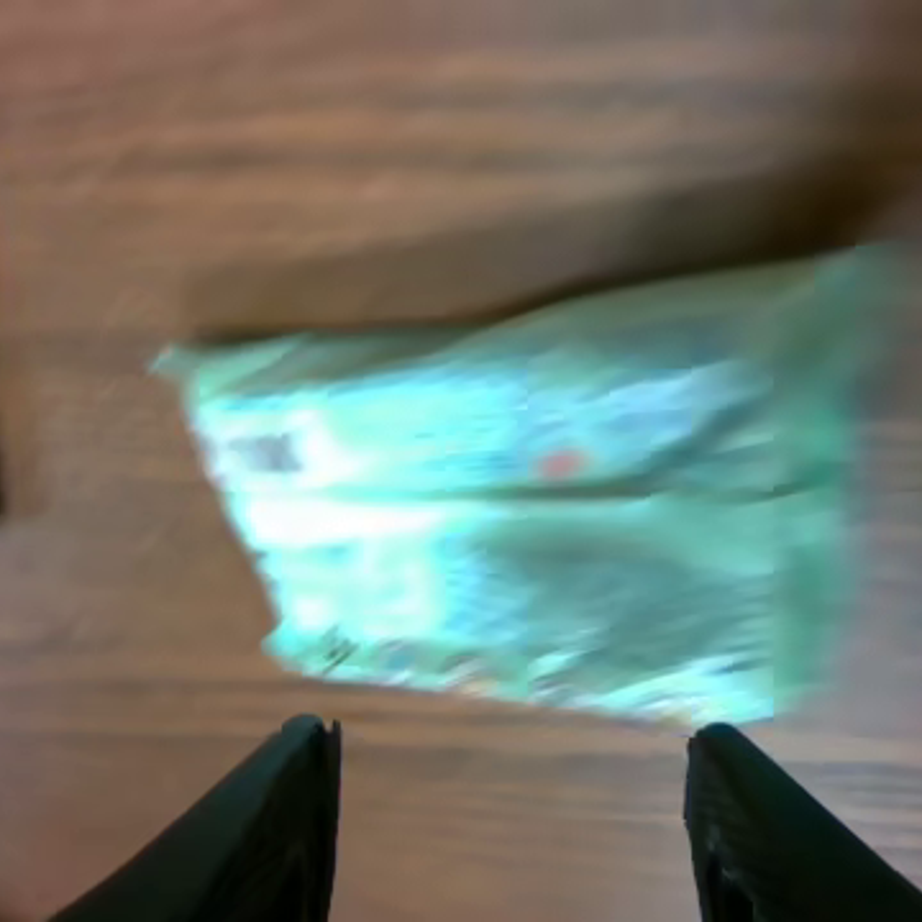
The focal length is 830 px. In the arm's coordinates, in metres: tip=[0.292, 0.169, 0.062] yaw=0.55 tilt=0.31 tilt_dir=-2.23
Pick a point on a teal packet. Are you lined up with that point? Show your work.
Teal packet: at (536, 495)
Where the gripper would land: (604, 535)
Offset right in the image ≈ -0.011 m
Offset up in the image ≈ 0.005 m
Image right, in the arm's axes = (cos(yaw), sin(yaw)) = (cos(0.55), sin(0.55)) = (0.853, 0.523)
Image up, in the arm's axes = (-sin(yaw), cos(yaw)) = (-0.523, 0.853)
Move = offset right × image right + offset up × image up = -0.011 × (0.853, 0.523) + 0.005 × (-0.523, 0.853) = (-0.012, -0.001) m
Target = tip + move = (0.292, 0.169) + (-0.012, -0.001) = (0.280, 0.168) m
Distance to move = √((-0.012)² + (-0.001)²) = 0.012 m
Lined up (within 0.02 m)? 0.012 < 0.02, so yes
